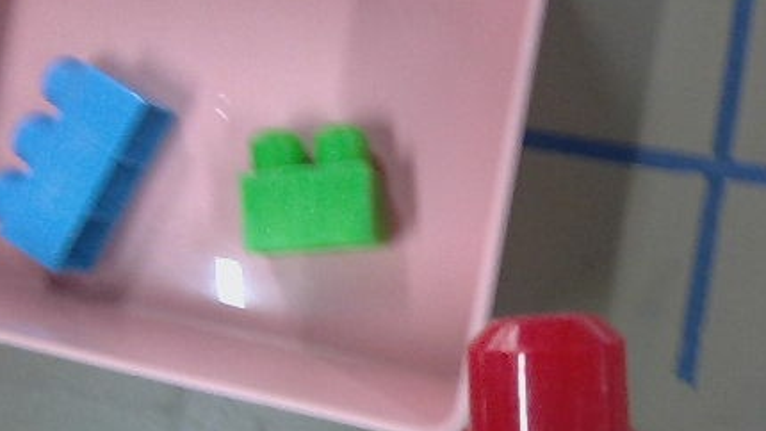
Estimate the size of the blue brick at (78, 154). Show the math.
Physical size ≈ 9.3 cm
Endpoints: (25, 252), (118, 83)
Apparent size = √((118 − 25)² + (252 − 83)²) = 193 px
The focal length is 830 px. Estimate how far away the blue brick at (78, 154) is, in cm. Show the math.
Depth = focal length × physical size / apparent size = 830 × 9.3 / 193 = 40.0 cm
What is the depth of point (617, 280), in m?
0.408
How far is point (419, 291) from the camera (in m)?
0.414
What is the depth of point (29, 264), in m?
0.435
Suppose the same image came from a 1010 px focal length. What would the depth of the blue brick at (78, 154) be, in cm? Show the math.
Depth = focal length × physical size / apparent size = 1010 × 9.3 / 193 = 48.7 cm
